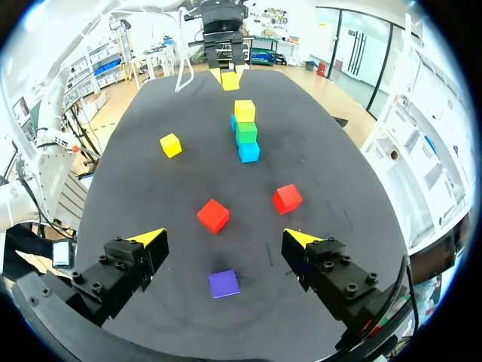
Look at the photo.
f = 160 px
Let me know the depth of the small light-blue cube at (x=248, y=150). Give it in inches. Roughly is fine. Answer in JSON. Answer: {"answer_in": 11}
Can you see whether the green cube at (x=246, y=131) or the small purple cube at (x=223, y=282) is farther from the camera? Answer in JSON. Answer: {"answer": "green cube"}
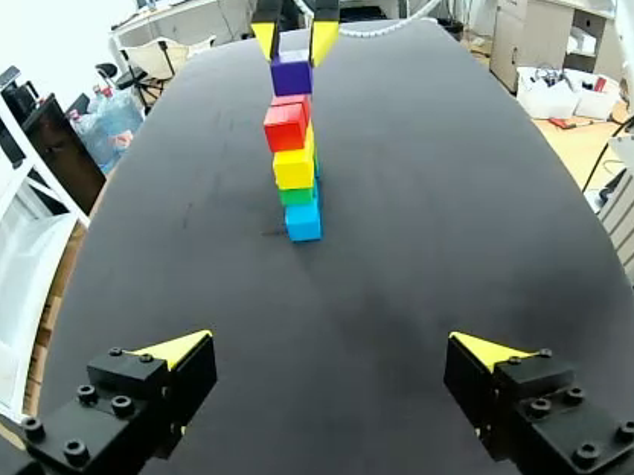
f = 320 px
Let me know the depth of the red cube at (x=285, y=125). Give it in inches. Roughly is fine. Answer in JSON. Answer: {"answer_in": 10}
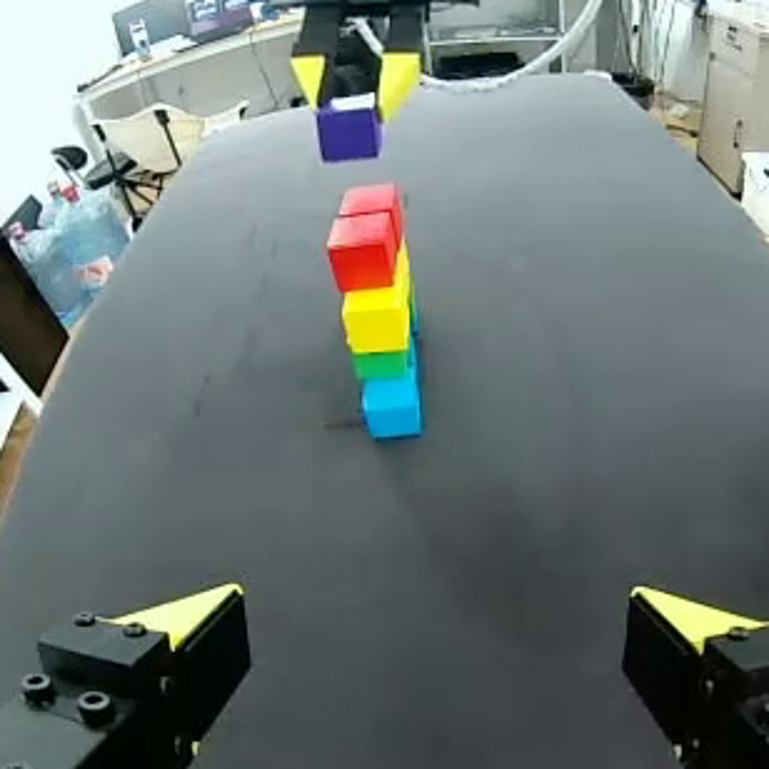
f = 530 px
Let me know the depth of the red cube at (x=363, y=243). Give it in inches. Roughly is fine. Answer in JSON. Answer: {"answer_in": 10}
